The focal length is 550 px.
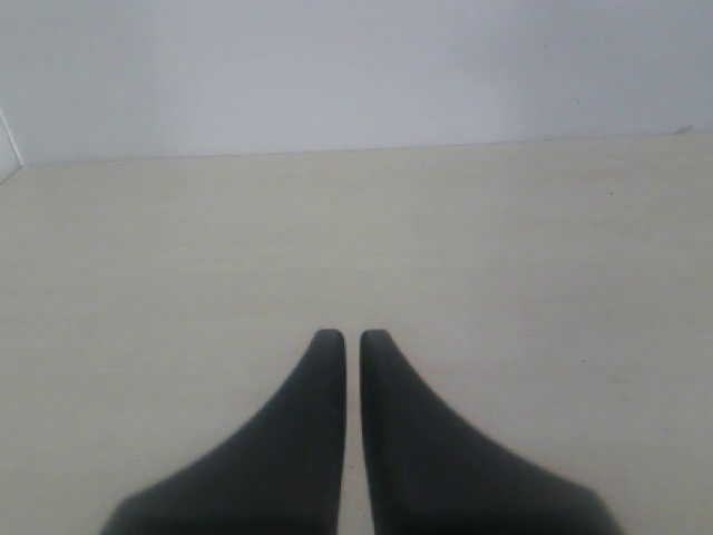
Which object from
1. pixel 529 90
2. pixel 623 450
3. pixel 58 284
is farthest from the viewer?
pixel 529 90

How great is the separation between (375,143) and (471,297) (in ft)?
0.90

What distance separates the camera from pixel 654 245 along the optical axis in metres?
0.47

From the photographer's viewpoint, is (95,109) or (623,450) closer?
(623,450)

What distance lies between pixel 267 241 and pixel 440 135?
0.830ft

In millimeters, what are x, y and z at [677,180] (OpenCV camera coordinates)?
(332, -64, 568)

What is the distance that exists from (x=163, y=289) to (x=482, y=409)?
263 millimetres

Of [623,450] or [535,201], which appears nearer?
[623,450]

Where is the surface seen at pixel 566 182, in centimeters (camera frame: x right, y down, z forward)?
(22.0, -6.3, 57.2)

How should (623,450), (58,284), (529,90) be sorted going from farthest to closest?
1. (529,90)
2. (58,284)
3. (623,450)

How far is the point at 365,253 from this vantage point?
1.556 feet

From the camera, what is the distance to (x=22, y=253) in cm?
49.1

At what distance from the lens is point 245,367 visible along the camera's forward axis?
1.197 ft

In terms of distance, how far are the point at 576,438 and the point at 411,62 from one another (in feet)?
1.34

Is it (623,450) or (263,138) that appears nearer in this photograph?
(623,450)

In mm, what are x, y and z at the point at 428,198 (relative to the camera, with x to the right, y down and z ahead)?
(75, -44, 552)

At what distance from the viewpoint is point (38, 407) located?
344 millimetres

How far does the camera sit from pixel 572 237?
48.6 cm

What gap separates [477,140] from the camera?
63.6cm

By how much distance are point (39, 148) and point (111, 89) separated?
0.12 metres

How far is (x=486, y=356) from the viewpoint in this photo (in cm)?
36.7

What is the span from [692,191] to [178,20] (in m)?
0.54

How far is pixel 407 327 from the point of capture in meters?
0.39
